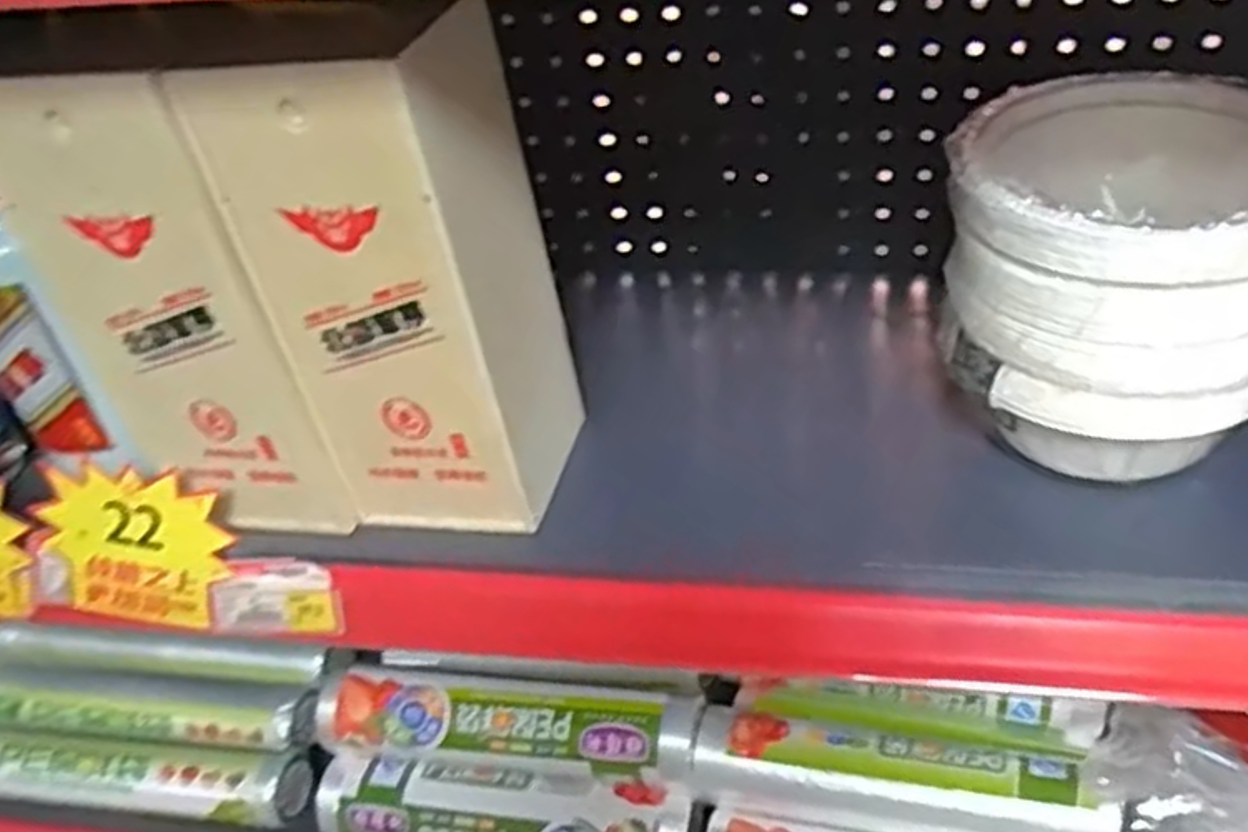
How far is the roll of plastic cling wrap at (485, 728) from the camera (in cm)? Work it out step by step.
Edges: (318, 704), (693, 738)
Real size ≈ 24.1 cm
Apparent size = √((693 − 318)² + (738 − 704)²) = 377 px
Focal length ≈ 1040 px
Distance from the camera = focal length × real size / apparent size = 1040 × 24.1 / 377 = 66.5 cm
